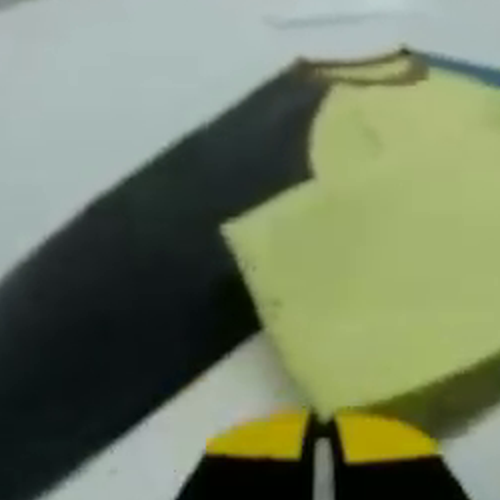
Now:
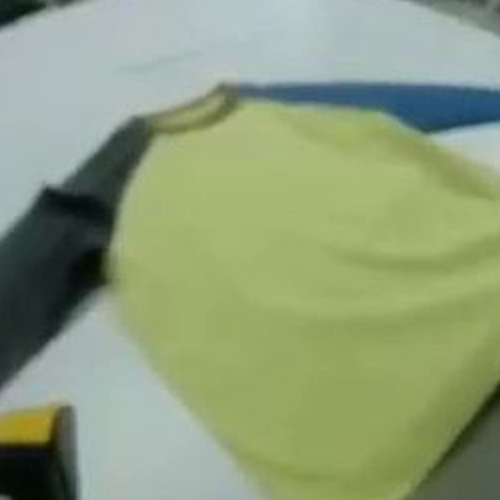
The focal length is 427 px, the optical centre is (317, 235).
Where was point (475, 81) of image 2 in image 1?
out of view
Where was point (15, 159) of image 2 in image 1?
[129, 89]
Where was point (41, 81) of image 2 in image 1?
[160, 17]
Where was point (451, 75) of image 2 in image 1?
out of view
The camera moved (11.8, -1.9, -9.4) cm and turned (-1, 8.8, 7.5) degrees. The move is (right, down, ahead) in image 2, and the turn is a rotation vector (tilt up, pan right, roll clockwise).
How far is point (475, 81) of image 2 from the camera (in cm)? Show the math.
Match in image 1: out of view, so can't triangulate
Estimated depth ≈ 61.0 cm
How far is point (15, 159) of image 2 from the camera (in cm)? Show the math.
Match in image 1: (129, 89)
Lens distortion: too large to triangulate
Estimated depth ≈ 38.9 cm
